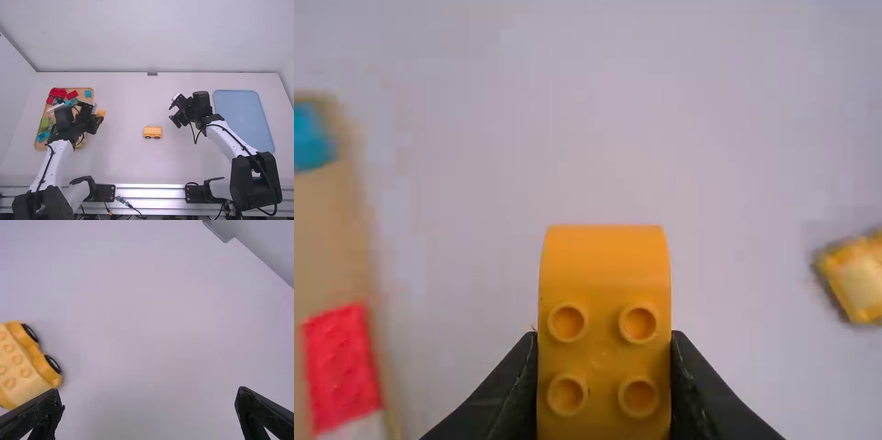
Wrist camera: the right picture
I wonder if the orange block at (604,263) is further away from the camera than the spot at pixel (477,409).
Yes
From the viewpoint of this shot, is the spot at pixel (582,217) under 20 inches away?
Yes
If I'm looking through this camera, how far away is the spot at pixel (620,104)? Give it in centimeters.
32.5 centimeters
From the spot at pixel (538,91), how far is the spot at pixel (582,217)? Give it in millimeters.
127 millimeters
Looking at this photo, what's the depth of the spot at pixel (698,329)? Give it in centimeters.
25.3 centimeters
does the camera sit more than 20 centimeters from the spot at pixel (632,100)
Yes
